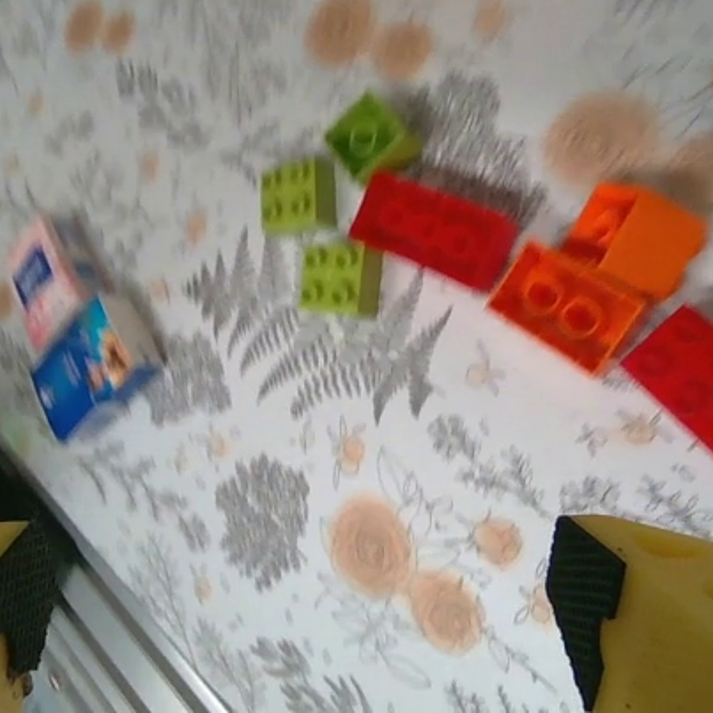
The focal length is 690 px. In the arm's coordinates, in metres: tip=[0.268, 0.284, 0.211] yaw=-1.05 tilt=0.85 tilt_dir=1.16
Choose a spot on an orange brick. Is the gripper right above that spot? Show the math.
Orange brick: at (632, 234)
Spot straight below the gripper: (598, 471)
Gap right in the picture ≈ 0.024 m
Gap up in the picture ≈ 0.081 m
Picture right, in the arm's axes = (cos(yaw), sin(yaw)) = (cos(-1.05), sin(-1.05)) = (0.498, -0.867)
Picture up, in the arm's axes = (-sin(yaw), cos(yaw)) = (0.867, 0.498)
Move = gap right · picture right + gap up · picture up = 0.024 · (0.498, -0.867) + 0.081 · (0.867, 0.498) = (0.082, 0.020) m
Target = tip + move = (0.268, 0.284) + (0.082, 0.020) = (0.350, 0.304) m
Distance to move = √(0.082² + 0.020²) = 0.084 m
Lined up (within 0.02 m)? 0.084 ≥ 0.02, so no
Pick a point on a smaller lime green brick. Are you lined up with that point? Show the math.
Smaller lime green brick: at (342, 278)
Spot straight below the gripper: (598, 471)
Gap right in the picture ≈ -0.095 m
Gap up in the picture ≈ 0.083 m
Picture right, in the arm's axes = (cos(yaw), sin(yaw)) = (cos(-1.05), sin(-1.05)) = (0.498, -0.867)
Picture up, in the arm's axes = (-sin(yaw), cos(yaw)) = (0.867, 0.498)
Move = gap right · picture right + gap up · picture up = -0.095 · (0.498, -0.867) + 0.083 · (0.867, 0.498) = (0.025, 0.124) m
Target = tip + move = (0.268, 0.284) + (0.025, 0.124) = (0.293, 0.408) m
Distance to move = √(0.025² + 0.124²) = 0.126 m
Lined up (within 0.02 m)? 0.126 ≥ 0.02, so no
